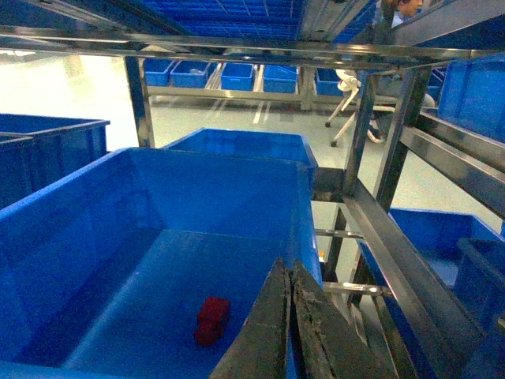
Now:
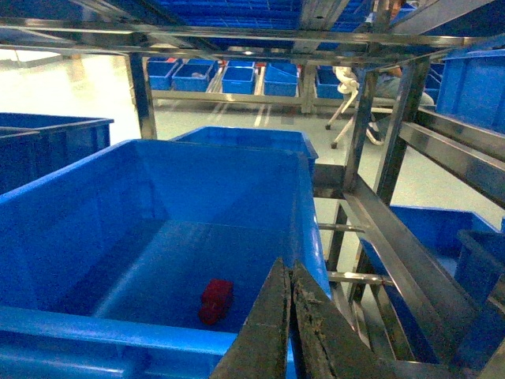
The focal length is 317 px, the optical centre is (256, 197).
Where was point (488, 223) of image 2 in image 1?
[489, 227]
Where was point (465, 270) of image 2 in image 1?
[465, 281]
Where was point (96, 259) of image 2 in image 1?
[90, 273]
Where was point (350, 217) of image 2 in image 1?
[349, 222]
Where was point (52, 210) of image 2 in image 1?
[42, 228]
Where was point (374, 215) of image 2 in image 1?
[374, 221]
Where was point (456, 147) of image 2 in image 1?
[456, 155]
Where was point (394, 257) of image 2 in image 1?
[393, 267]
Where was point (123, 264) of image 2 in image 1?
[117, 277]
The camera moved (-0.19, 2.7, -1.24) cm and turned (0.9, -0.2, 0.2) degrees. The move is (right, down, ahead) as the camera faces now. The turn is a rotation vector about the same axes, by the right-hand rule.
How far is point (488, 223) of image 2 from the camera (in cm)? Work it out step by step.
In image 1: (489, 227)
Lens distortion: small
With the camera's turn undone = (489, 227) rotated by (-0.9, 0.2, -0.2) degrees = (491, 231)
Disparity in y = 231 - 223 = 8 px, too small to triangulate
Depth ≈ 107.8 cm
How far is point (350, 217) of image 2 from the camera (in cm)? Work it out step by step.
In image 1: (349, 222)
Lens distortion: small
With the camera's turn undone = (349, 222) rotated by (-0.9, 0.2, -0.2) degrees = (350, 227)
Disparity in y = 227 - 217 = 10 px
Pixels from centre = 227 - 197 = 30 px
Depth = (focal length × move down - pixels from centre × move ahead) / disparity = (317 × 2.7 - 30 × (-1.24)) / 10 = (855.9 - (-37.2)) / 10 = 893.1 / 10 = 89.3 cm
